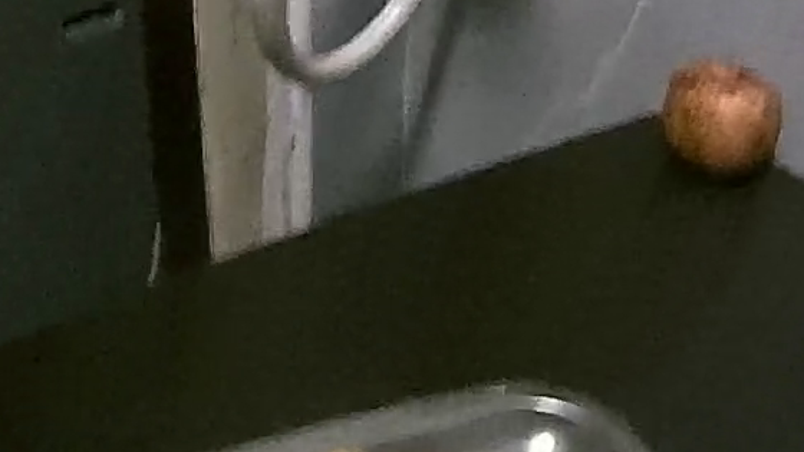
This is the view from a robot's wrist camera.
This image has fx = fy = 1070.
(1) if the fingers only open to 1 inch, is the reddish apple seen at (720, 114) too wide for them?
Solution: Yes
(2) Would the reddish apple seen at (720, 114) need to be nudged right or left to be horizontally centred in the image?
Solution: Left
